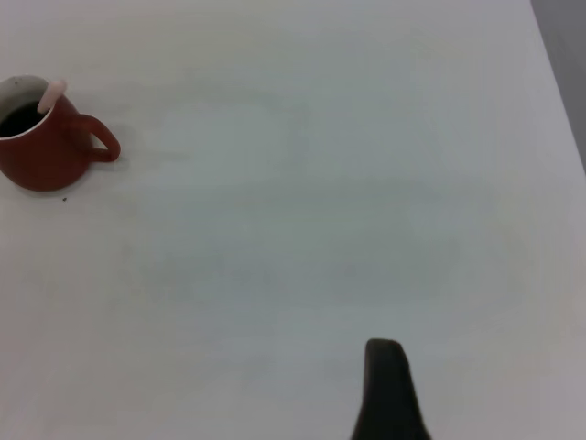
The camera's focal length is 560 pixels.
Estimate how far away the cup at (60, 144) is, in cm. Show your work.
True size ~ 11.0 cm
Endpoints: (60, 82), (60, 189)
Size in pixels = 189 - 82 = 107 px
Distance from the camera = focal length * true size / size in pixels = 560 * 11.0 / 107 = 57.6 cm
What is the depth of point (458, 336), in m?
0.481
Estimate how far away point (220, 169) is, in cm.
57.5
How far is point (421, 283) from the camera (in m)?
0.506
